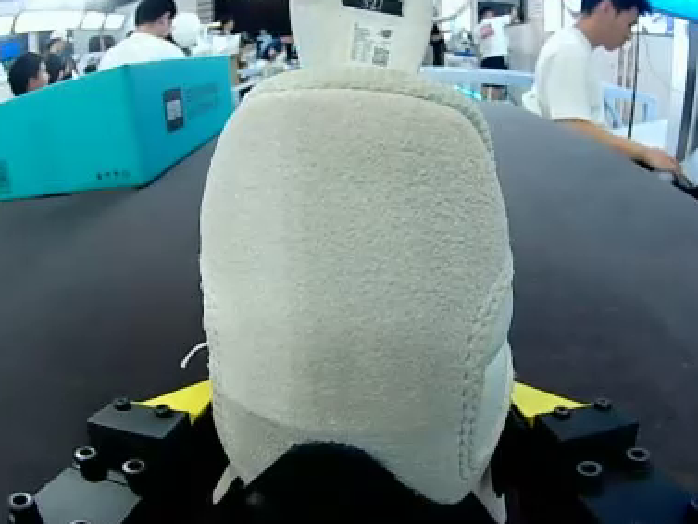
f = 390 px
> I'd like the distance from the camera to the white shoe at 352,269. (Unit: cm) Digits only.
6.2
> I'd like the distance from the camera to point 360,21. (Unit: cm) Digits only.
8.8
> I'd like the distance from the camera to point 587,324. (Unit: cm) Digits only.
17.8
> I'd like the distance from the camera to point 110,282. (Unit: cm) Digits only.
22.8
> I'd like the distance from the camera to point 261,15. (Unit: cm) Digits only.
516.1
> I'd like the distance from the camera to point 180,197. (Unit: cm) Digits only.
36.0
